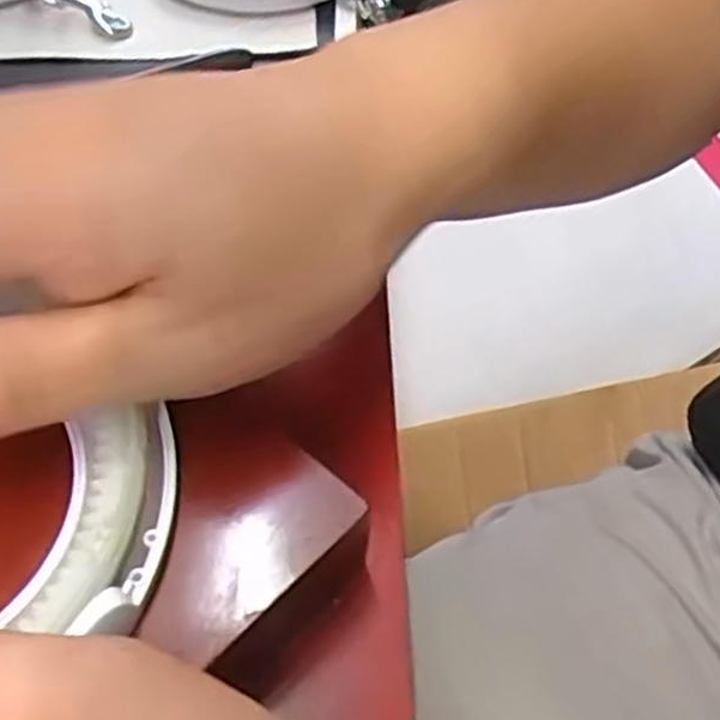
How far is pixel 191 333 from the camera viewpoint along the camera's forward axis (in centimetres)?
16.6

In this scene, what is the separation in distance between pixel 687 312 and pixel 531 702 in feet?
1.85

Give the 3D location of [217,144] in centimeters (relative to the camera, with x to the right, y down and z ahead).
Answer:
(-2.9, -4.3, 16.7)

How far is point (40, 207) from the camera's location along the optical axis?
15.7 cm

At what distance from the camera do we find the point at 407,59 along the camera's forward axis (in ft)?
0.70

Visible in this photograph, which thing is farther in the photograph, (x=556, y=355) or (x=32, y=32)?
(x=556, y=355)

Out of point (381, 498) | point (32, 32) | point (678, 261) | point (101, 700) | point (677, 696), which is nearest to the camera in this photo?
point (101, 700)

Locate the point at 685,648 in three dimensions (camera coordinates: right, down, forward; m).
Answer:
(0.140, 0.125, 0.371)

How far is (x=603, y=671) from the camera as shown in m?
0.37

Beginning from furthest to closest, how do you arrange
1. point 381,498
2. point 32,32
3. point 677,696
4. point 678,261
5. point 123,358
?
point 678,261
point 32,32
point 677,696
point 381,498
point 123,358

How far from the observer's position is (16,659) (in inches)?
4.89

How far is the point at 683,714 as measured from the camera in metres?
0.35

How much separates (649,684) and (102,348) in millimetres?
301

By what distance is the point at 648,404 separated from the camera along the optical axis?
848 mm

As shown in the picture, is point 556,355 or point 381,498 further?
point 556,355

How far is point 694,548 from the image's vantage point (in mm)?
400

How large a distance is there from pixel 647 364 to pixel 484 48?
67.0cm

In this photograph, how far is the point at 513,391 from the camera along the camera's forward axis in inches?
32.62

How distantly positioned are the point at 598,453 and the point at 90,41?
0.62 meters

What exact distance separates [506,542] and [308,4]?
304 millimetres

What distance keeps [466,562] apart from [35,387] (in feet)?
1.00

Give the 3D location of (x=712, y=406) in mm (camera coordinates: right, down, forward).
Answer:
(180, 24, 444)
